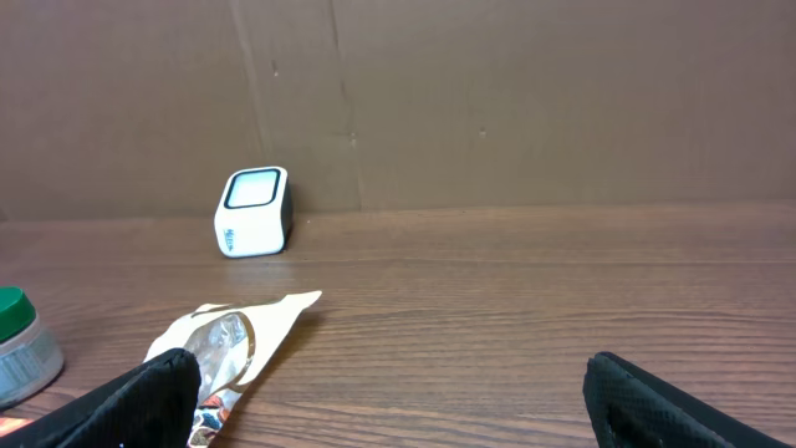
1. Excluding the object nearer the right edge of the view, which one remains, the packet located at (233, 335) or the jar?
the jar
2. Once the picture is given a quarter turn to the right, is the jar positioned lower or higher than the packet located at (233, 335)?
higher
